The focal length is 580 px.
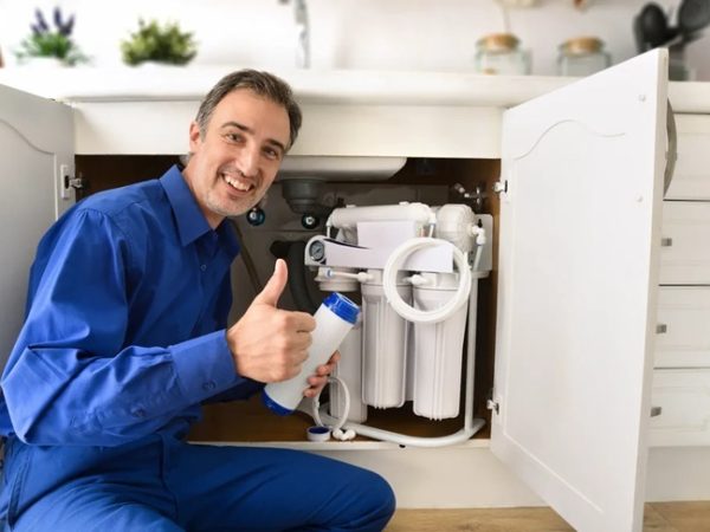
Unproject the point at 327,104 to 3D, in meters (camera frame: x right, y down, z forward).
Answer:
(-0.05, -0.31, 1.12)

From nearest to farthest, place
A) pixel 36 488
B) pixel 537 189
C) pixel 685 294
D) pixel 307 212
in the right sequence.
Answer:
pixel 36 488 < pixel 537 189 < pixel 685 294 < pixel 307 212

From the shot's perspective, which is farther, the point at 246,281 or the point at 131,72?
the point at 246,281

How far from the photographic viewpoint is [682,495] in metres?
1.32

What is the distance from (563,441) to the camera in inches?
36.2

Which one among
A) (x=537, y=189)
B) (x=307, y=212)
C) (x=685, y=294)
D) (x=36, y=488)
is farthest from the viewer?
(x=307, y=212)

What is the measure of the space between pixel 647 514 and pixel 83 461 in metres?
1.13

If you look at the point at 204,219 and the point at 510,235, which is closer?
the point at 204,219

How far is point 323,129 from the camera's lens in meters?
1.12

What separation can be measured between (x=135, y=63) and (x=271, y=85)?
0.40m

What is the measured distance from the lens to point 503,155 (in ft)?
3.66

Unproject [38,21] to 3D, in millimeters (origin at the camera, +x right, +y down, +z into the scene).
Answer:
(-699, -540, 1285)

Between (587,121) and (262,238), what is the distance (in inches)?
39.1

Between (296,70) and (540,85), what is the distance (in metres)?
0.46

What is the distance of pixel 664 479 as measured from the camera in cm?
131

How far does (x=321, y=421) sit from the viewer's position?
1210 mm

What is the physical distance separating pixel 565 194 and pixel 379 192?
79 cm

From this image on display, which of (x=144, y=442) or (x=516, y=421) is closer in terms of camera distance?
(x=144, y=442)

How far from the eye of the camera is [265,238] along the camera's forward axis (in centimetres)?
162

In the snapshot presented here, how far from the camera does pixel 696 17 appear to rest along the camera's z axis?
4.54 feet

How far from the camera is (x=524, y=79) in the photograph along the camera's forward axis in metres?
1.08

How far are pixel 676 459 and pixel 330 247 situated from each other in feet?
2.98

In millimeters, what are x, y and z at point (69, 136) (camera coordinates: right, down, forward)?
(-541, -245, 1101)
